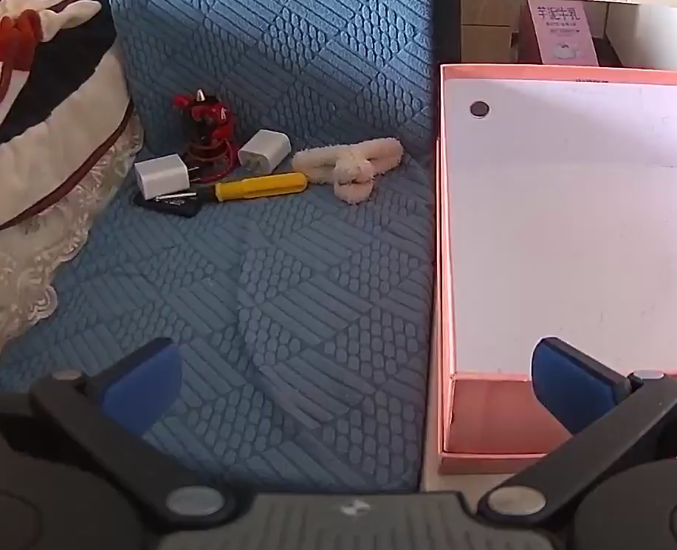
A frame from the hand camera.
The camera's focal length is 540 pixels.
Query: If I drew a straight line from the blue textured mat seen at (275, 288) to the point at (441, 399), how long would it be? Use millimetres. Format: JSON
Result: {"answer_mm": 200}
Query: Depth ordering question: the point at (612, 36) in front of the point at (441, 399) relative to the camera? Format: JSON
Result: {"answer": false}
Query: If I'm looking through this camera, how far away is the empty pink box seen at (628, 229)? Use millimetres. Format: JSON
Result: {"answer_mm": 455}
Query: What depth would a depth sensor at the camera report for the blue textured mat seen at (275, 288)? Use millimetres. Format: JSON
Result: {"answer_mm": 469}
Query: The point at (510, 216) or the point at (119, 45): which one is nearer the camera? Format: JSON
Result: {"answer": "point at (510, 216)"}
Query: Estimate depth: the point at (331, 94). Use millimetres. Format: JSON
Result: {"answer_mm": 554}
